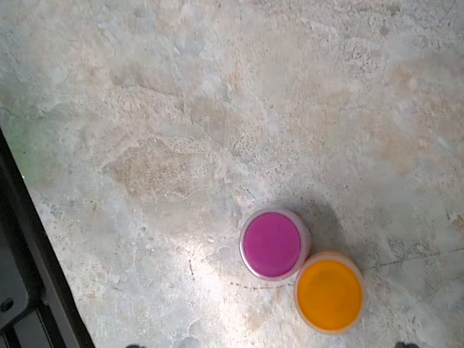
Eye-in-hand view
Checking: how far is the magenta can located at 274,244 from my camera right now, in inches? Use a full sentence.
The magenta can located at 274,244 is at a depth of 6.2 in.

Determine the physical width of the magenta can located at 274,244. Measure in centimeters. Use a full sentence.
The breadth of the magenta can located at 274,244 is about 3.5 cm.

